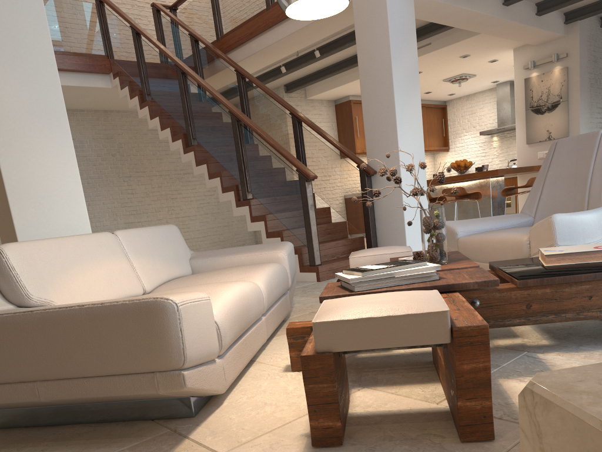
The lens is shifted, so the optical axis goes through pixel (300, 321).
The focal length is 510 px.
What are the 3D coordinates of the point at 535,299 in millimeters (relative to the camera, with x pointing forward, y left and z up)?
(2176, -997, 92)

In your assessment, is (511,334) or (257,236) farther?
(257,236)

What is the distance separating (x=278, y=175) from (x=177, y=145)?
203 cm

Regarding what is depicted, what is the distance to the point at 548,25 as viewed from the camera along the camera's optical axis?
23.7ft

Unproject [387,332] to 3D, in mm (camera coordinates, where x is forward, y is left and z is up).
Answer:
(1502, -254, -33)

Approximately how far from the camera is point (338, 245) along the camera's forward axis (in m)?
5.70

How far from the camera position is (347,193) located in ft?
19.4

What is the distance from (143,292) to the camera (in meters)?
2.90

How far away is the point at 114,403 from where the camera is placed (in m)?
2.04

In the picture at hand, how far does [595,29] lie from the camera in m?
7.85

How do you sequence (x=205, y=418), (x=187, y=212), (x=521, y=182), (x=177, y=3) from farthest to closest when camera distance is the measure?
(x=187, y=212) > (x=521, y=182) > (x=177, y=3) > (x=205, y=418)

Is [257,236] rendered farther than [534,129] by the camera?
Yes

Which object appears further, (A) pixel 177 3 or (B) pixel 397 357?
(A) pixel 177 3

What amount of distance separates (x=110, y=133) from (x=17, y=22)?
257 inches

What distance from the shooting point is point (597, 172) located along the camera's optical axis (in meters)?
3.32

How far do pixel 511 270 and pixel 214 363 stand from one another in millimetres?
1412

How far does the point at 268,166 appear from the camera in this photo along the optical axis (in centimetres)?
548

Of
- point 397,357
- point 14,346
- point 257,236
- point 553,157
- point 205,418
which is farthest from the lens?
point 257,236

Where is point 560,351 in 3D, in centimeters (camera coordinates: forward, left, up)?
(223, -113, -13)

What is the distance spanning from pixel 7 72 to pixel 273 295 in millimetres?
2018

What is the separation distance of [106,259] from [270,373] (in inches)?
40.8

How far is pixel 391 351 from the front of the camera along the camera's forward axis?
2.54 meters

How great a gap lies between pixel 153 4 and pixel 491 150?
767 cm
